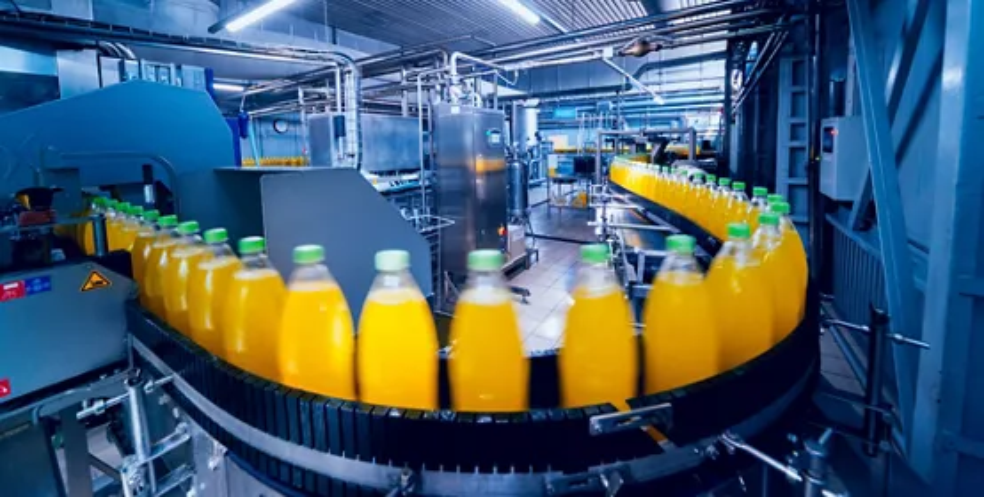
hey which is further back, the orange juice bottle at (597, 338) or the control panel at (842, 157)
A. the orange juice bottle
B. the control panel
B
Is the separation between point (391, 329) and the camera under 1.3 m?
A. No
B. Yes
B
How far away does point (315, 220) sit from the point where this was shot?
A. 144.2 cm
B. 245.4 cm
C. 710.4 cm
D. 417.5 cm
A
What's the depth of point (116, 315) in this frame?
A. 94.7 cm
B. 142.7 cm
B
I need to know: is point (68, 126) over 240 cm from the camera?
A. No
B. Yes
A
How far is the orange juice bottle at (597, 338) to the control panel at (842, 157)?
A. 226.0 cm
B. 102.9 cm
A
